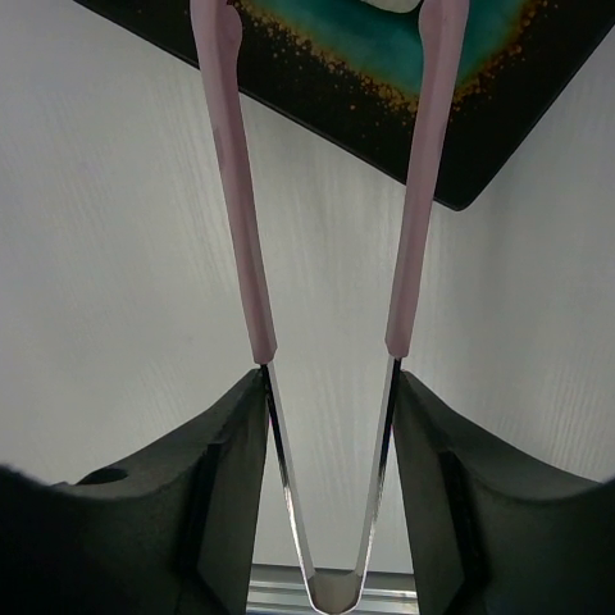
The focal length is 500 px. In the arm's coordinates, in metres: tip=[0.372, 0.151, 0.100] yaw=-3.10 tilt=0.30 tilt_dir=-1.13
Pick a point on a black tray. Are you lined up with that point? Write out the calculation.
Black tray: pixel (335, 64)
Going straight down, the gripper lands at: (356, 244)
Error right in the image ≈ -0.006 m
Error up in the image ≈ 0.075 m
Image right, in the arm's axes = (cos(yaw), sin(yaw)) = (cos(-3.10), sin(-3.10)) = (-0.999, -0.042)
Image up, in the arm's axes = (-sin(yaw), cos(yaw)) = (0.042, -0.999)
Move = error right × image right + error up × image up = -0.006 × (-0.999, -0.042) + 0.075 × (0.042, -0.999) = (0.009, -0.075) m
New position = tip + move = (0.372, 0.151) + (0.009, -0.075) = (0.381, 0.076) m
Length of the move = √(0.009² + (-0.075)²) = 0.076 m
Lined up (within 0.02 m)? 0.076 ≥ 0.02, so no
